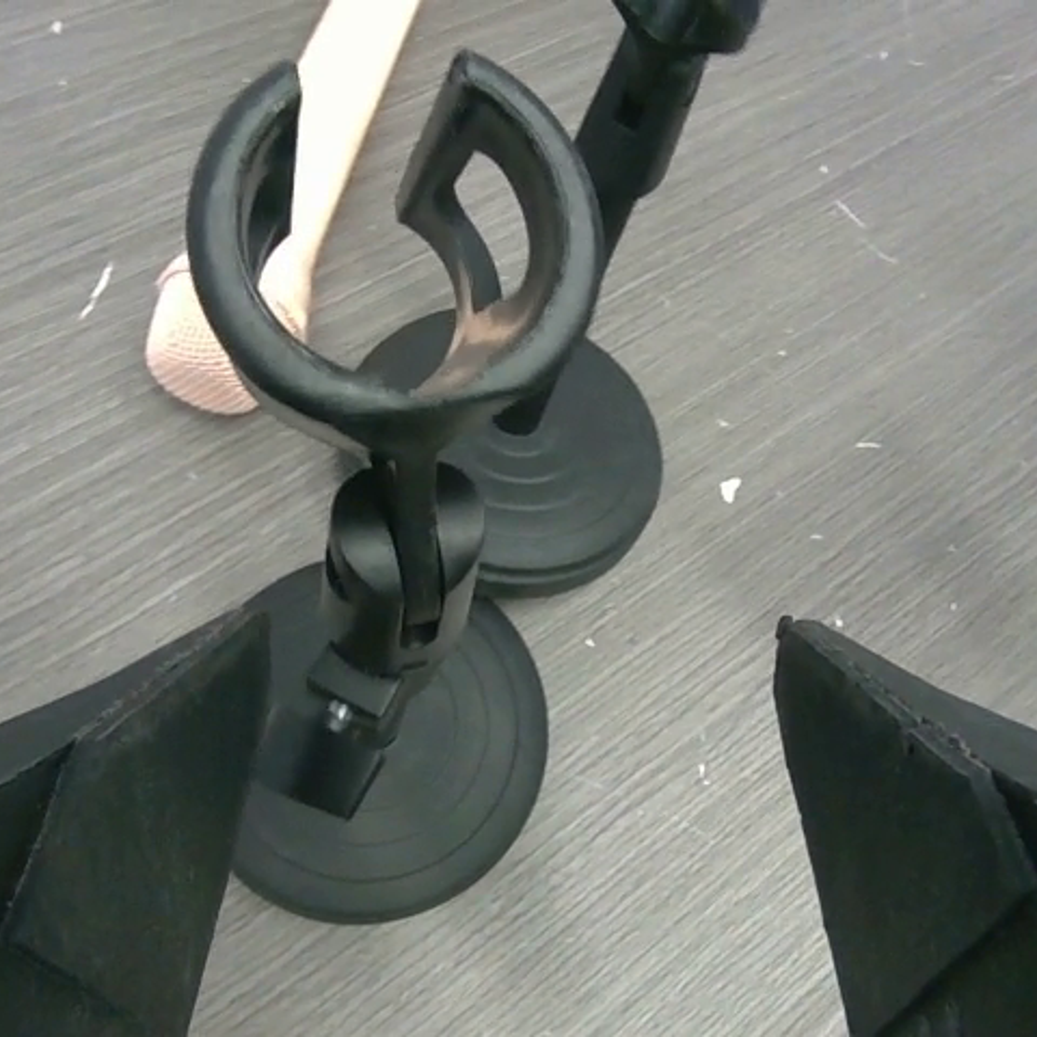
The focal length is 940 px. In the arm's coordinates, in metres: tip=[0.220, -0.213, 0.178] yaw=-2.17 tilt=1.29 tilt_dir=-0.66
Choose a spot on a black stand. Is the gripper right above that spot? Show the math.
Black stand: at (564, 463)
Where the gripper would land: (432, 777)
Offset right in the image ≈ 0.041 m
Offset up in the image ≈ 0.107 m
Image right, in the arm's axes = (cos(yaw), sin(yaw)) = (cos(-2.17), sin(-2.17)) = (-0.564, -0.826)
Image up, in the arm's axes = (-sin(yaw), cos(yaw)) = (0.826, -0.564)
Move = offset right × image right + offset up × image up = 0.041 × (-0.564, -0.826) + 0.107 × (0.826, -0.564) = (0.065, -0.094) m
New position = tip + move = (0.220, -0.213) + (0.065, -0.094) = (0.285, -0.307) m
Distance to move = √(0.065² + (-0.094)²) = 0.114 m
Lined up (within 0.02 m)? 0.114 ≥ 0.02, so no
